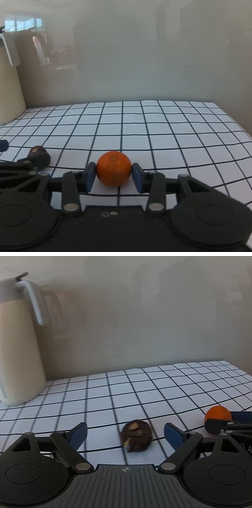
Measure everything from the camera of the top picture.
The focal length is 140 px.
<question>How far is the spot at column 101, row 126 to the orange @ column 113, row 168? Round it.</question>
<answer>~16 centimeters</answer>
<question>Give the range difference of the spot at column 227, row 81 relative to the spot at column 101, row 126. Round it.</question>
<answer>~7 centimeters</answer>
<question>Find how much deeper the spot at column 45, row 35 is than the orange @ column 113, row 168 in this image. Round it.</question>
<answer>~16 centimeters</answer>
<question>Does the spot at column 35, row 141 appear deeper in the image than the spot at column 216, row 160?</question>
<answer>yes</answer>
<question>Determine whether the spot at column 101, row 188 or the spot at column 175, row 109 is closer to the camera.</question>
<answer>the spot at column 101, row 188</answer>
